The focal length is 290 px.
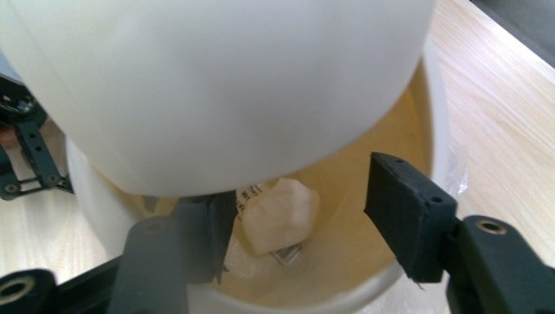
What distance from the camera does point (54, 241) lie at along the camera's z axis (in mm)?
229

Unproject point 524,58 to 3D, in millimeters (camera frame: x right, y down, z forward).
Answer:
(289, -115, 331)

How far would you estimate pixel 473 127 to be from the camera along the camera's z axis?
0.283 metres

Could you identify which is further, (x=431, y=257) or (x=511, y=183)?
(x=511, y=183)

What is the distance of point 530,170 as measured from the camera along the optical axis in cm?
26.1

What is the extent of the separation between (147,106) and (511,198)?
11.82 inches

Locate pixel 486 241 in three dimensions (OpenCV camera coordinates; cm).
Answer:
(4.5, 1.8, 6.0)

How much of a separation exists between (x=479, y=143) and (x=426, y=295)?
0.158 m

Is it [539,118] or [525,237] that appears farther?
[539,118]

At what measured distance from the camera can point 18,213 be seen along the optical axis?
0.239 m

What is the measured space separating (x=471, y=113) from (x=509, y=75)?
0.265 ft

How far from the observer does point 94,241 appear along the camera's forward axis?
23.0cm

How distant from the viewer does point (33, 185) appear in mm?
201

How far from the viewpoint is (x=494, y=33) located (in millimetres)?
351

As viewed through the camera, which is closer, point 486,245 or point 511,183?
point 486,245

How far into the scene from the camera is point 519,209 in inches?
9.57

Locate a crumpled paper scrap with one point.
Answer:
(278,216)

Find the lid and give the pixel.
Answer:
[229,84]
